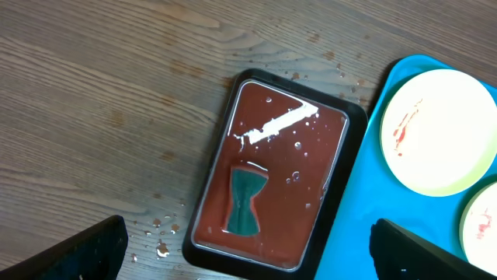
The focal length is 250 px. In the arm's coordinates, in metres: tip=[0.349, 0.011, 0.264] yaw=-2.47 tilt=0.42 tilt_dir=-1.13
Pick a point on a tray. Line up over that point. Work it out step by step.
Tray: pixel (377, 198)
Spot straight below the gripper: (228, 155)
Error right in the picture ≈ 0.230 m
Error up in the picture ≈ -0.066 m
Picture right, in the arm's axes = (cos(yaw), sin(yaw)) = (cos(-2.47), sin(-2.47)) = (-0.783, -0.622)
Picture up, in the arm's axes = (-sin(yaw), cos(yaw)) = (0.622, -0.783)
Move = error right × picture right + error up × picture up = 0.230 × (-0.783, -0.622) + (-0.066) × (0.622, -0.783) = (-0.221, -0.091) m
Goal = tip + move = (0.349, 0.011) + (-0.221, -0.091) = (0.128, -0.080) m
Distance to move = √((-0.221)² + (-0.091)²) = 0.239 m
Already lined up (within 0.02 m)? 0.239 ≥ 0.02, so no
